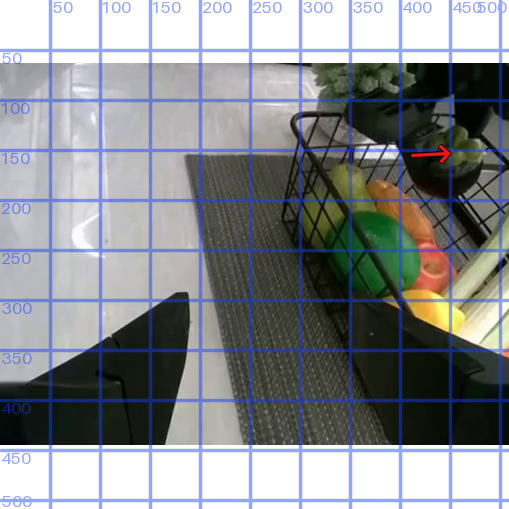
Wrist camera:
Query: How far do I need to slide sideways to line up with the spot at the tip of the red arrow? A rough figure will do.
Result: 0.17 m right
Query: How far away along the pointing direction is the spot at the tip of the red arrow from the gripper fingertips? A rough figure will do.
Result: Approximately 0.21 m
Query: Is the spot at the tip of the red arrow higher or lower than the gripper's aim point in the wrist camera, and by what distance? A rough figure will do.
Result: 0.03 m up
